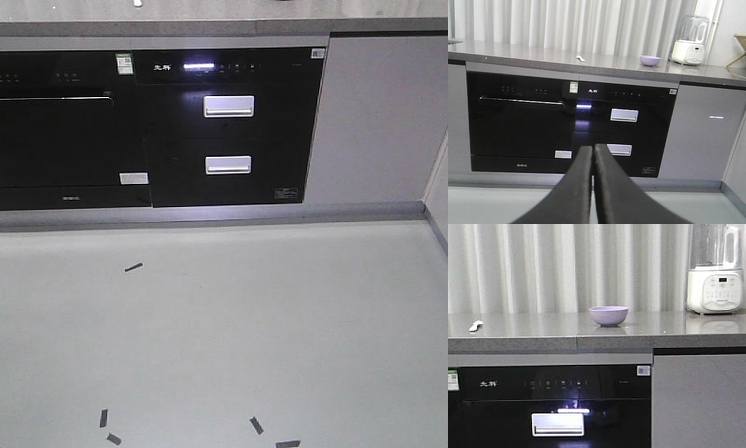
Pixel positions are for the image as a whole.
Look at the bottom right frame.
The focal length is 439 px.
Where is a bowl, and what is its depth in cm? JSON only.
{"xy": [609, 316], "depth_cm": 139.9}
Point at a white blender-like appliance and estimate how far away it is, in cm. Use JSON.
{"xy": [715, 266], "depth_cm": 165.7}
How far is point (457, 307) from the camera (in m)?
1.907
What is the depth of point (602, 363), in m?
1.303
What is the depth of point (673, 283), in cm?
186.6
